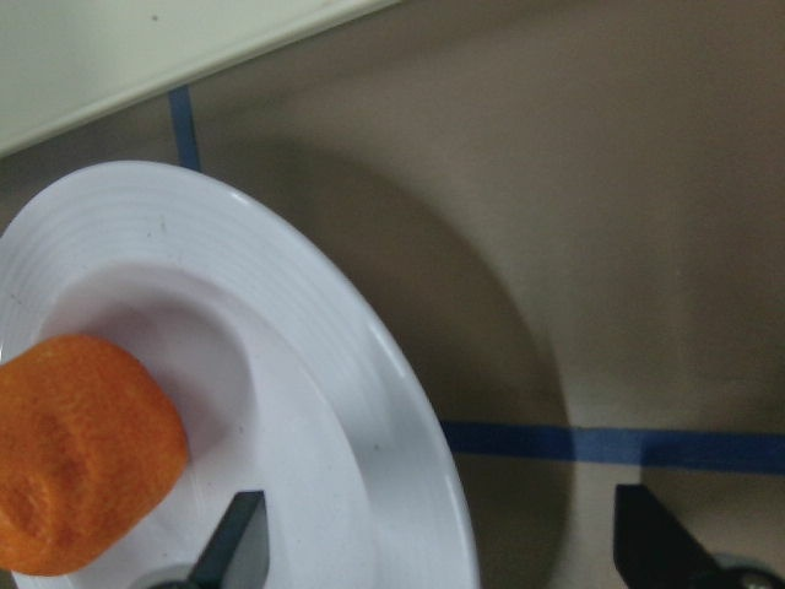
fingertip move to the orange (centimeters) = left by 11 / up by 1 / forward by 2
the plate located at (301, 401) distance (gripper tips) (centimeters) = 5
